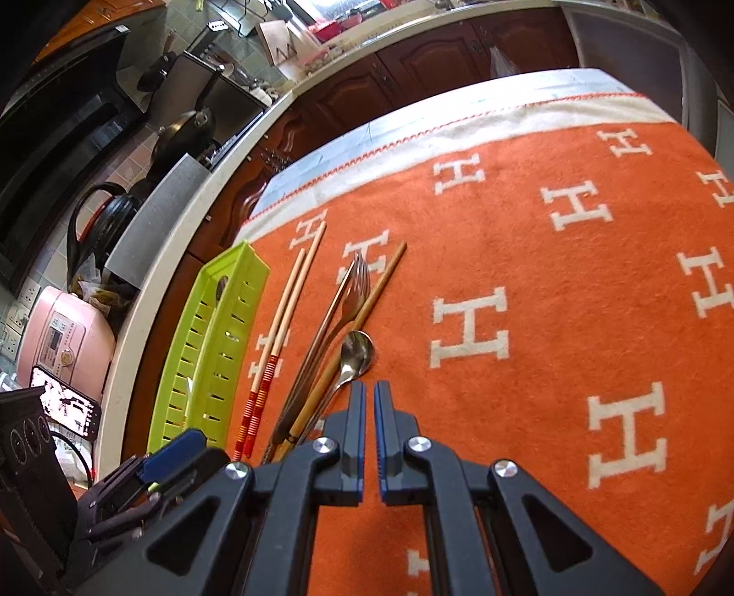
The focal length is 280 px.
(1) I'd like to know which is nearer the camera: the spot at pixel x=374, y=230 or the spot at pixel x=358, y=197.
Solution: spot at pixel x=374, y=230
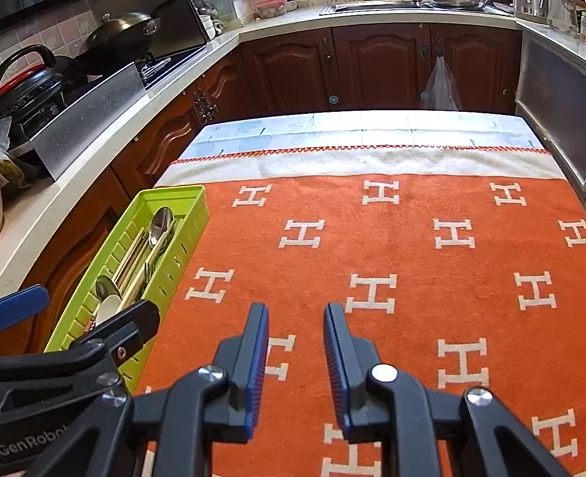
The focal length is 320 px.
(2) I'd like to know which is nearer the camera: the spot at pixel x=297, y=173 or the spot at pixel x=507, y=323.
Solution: spot at pixel x=507, y=323
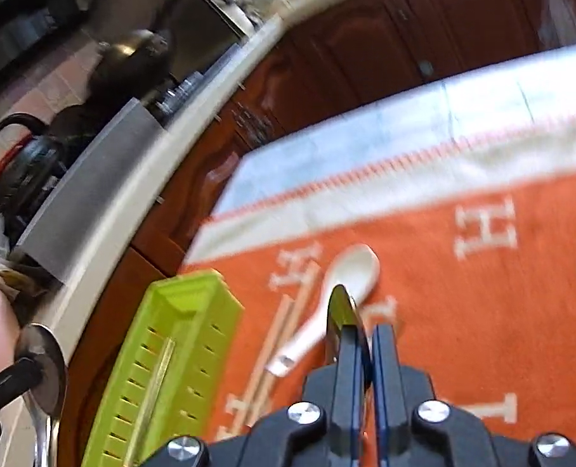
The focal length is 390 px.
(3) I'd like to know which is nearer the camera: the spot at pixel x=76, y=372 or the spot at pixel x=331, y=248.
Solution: spot at pixel x=331, y=248
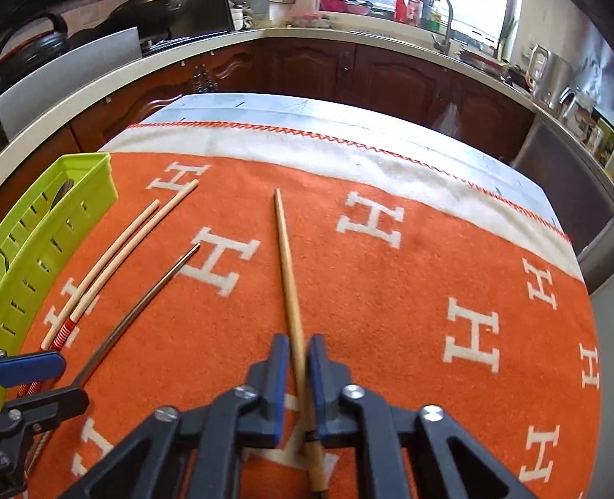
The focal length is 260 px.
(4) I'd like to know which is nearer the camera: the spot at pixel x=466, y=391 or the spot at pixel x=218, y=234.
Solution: spot at pixel x=466, y=391
